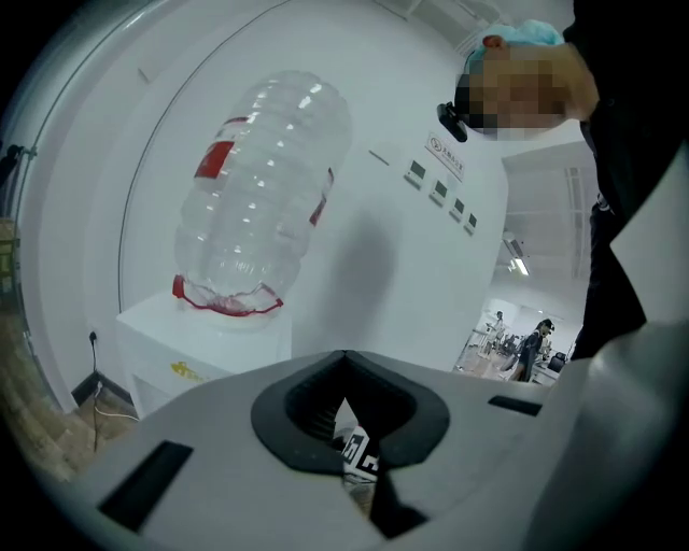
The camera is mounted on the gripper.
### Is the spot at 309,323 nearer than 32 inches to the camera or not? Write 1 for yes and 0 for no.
1

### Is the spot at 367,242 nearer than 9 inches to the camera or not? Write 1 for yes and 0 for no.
0

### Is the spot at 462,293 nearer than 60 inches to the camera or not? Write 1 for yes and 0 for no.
1

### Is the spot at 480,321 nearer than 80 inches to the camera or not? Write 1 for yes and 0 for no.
0

